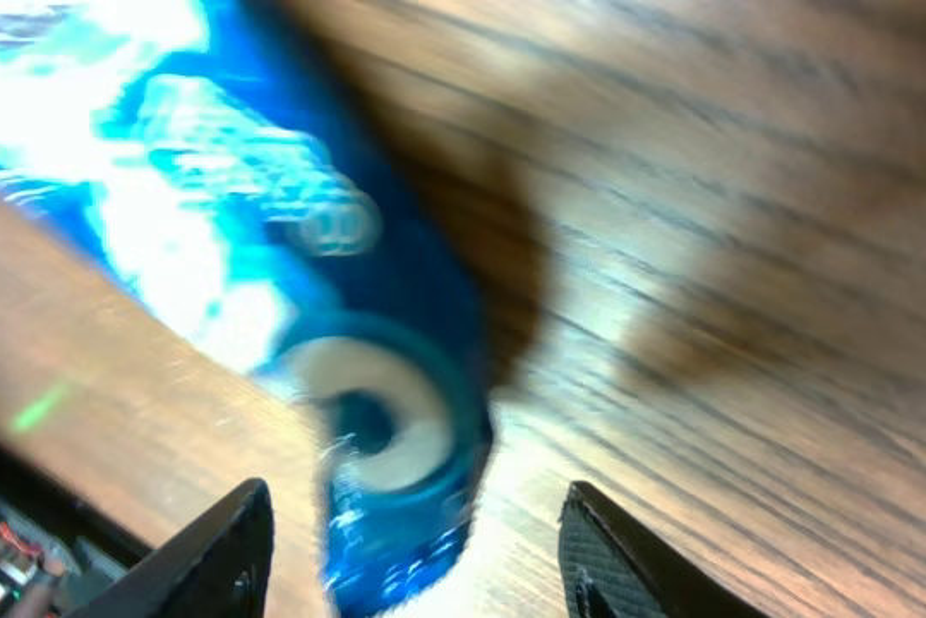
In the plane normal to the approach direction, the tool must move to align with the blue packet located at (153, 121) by 1.5 inches to the left and 2.5 inches up.
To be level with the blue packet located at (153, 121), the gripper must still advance 0.5 inches.
